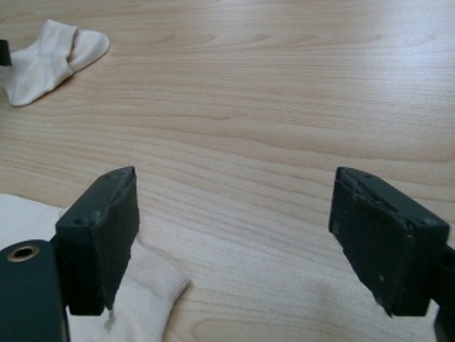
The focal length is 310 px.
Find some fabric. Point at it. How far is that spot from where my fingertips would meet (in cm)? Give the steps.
Where the fingertips would meet: at (234, 194), depth ≈ 11.2 cm
Fabric: at (67, 49), depth ≈ 29.5 cm
Forward = object depth − fingertip depth = 29.5 − 11.2 = 18.3 cm
Right of the fingertips ≈ -14.5 cm
Down from the fingertips ≈ -12.6 cm
Total distance = √(forward² + right² + down²) = √(18.3² + (-14.5)² + (-12.6)²) = 26.5 cm
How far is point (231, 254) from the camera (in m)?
0.159
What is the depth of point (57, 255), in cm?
6.9
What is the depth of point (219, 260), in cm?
15.9
